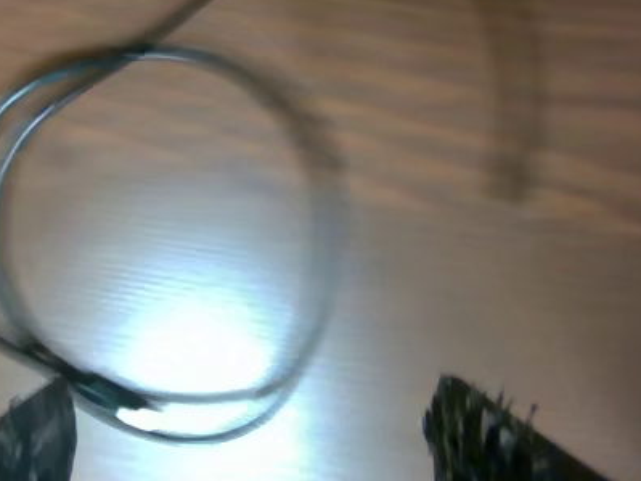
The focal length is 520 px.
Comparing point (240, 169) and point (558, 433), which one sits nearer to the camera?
point (240, 169)

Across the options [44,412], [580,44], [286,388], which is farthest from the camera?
[286,388]

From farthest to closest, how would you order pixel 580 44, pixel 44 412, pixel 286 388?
pixel 286 388
pixel 580 44
pixel 44 412

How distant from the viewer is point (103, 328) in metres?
0.248

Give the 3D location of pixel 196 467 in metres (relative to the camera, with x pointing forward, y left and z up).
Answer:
(0.272, 0.066, -0.121)

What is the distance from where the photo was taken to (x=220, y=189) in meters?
0.235

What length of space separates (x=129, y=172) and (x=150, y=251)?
0.038 meters

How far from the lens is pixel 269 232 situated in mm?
241

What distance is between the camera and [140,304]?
9.70 inches

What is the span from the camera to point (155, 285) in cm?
24.4

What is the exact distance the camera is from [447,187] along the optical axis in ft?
0.793

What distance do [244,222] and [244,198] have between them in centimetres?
1.1

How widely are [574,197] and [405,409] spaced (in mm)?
126

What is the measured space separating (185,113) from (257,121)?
0.106ft

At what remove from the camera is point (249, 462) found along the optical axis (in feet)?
0.895

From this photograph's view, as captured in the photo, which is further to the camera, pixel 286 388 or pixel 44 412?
pixel 286 388

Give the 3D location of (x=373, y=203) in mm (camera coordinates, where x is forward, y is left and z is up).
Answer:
(241, -23, 17)

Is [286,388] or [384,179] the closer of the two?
[384,179]

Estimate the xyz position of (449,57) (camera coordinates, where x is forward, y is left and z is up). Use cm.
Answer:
(22.8, -5.3, 7.7)

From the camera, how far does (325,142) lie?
0.764ft

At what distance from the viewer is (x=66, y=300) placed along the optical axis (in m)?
0.243

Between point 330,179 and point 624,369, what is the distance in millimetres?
168

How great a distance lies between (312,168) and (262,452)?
0.493 feet
